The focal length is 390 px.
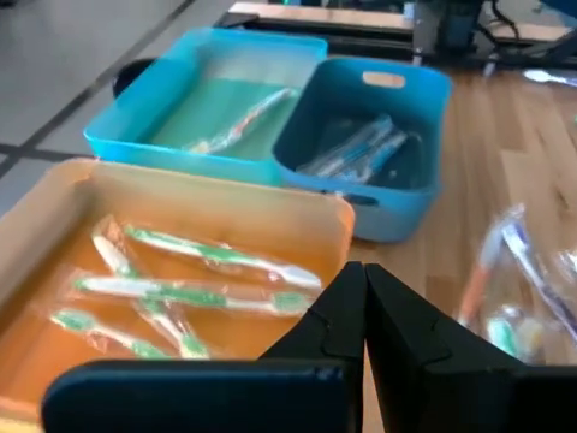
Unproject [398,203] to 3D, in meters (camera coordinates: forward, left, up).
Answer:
(0.293, -0.085, 0.010)

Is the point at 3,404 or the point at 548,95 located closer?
the point at 3,404

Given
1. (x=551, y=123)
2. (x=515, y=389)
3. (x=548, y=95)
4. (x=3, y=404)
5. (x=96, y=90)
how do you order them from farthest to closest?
(x=96, y=90) → (x=548, y=95) → (x=551, y=123) → (x=3, y=404) → (x=515, y=389)

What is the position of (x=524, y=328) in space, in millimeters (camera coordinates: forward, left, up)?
(268, -174, -83)

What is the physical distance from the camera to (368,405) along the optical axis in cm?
25.5

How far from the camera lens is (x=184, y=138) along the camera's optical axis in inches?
18.35

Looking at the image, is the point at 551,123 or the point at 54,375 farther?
the point at 551,123

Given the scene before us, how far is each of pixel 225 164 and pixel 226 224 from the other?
55mm

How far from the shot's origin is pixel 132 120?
435mm

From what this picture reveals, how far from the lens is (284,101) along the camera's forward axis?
20.17 inches

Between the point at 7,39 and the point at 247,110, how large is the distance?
314.6 cm

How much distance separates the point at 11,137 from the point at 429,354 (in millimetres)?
2422

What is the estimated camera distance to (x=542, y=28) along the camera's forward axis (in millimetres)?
599

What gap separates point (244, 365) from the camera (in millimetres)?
36

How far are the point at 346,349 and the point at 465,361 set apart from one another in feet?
0.06

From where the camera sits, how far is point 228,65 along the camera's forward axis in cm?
55.4

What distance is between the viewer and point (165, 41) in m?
2.72

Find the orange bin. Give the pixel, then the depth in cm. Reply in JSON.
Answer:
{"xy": [301, 214], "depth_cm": 32.1}
